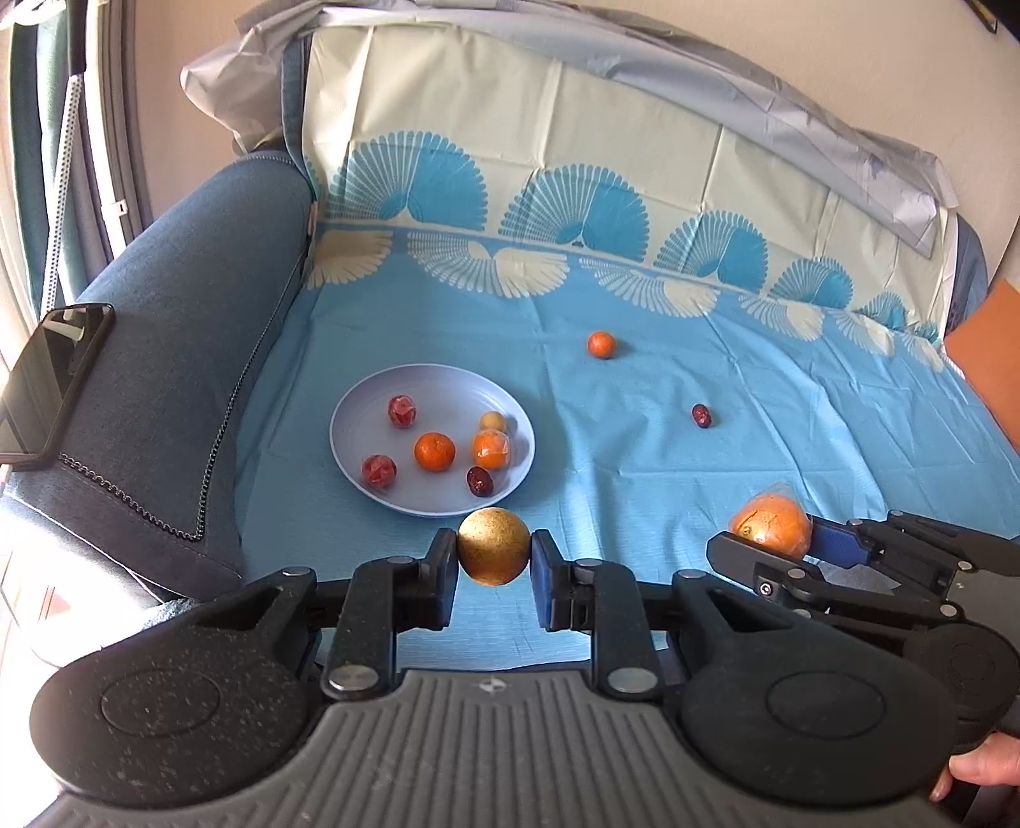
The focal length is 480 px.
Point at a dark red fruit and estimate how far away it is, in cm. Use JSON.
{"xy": [479, 481], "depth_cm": 42.8}
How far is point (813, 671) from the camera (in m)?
0.053
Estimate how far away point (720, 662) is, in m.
0.060
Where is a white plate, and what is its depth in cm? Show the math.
Location: (451, 398)
Edge pixels: (330, 440), (534, 440)
Span in the image = 534 − 330 = 204 px
True span ≈ 19.8 cm
Depth = focal length × true span / span in the image = 480 × 19.8 / 204 = 46.6 cm
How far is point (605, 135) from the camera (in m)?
0.679
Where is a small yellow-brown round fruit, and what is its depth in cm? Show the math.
Location: (494, 539)
Edge pixels: (493, 507), (493, 586)
Span in the image = 586 − 507 = 79 px
True span ≈ 2.4 cm
Depth = focal length × true span / span in the image = 480 × 2.4 / 79 = 14.6 cm
